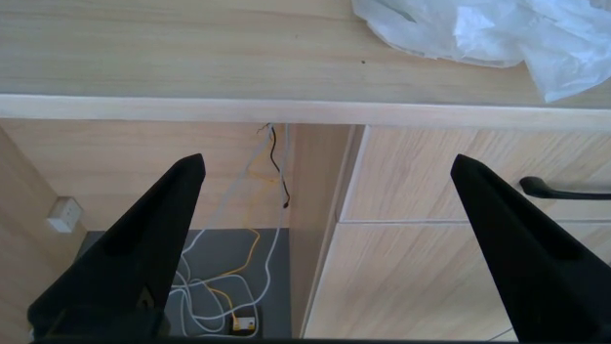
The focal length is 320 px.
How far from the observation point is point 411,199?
307 mm

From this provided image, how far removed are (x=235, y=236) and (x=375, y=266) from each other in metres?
0.836

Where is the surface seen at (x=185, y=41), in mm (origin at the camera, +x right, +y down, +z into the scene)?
(-91, -100, 245)

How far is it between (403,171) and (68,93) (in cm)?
25.1

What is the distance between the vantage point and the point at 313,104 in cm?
21.6

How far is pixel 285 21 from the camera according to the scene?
0.907ft

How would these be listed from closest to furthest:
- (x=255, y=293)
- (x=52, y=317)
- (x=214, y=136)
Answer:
(x=52, y=317)
(x=214, y=136)
(x=255, y=293)

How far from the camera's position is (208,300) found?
1.031 metres

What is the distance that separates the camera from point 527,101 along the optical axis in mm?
235

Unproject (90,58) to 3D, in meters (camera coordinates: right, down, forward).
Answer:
(-0.150, -0.080, 0.223)

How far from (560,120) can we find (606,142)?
62 mm

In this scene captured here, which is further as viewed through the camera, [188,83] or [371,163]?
[371,163]

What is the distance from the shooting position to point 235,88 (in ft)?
0.714

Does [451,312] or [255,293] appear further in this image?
[255,293]

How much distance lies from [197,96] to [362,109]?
11.1 centimetres

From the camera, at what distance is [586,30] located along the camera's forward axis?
178 mm

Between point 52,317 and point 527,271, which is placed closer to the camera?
point 52,317

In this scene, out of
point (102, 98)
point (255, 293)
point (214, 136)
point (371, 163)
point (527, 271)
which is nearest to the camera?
point (527, 271)

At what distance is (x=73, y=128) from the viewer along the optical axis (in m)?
0.823

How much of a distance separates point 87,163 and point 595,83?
42.19 inches

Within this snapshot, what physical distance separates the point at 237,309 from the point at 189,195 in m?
1.020

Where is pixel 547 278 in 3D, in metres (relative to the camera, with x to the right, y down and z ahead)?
(0.061, 0.027, 0.078)

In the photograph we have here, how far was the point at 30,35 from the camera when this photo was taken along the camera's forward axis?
23.1 cm
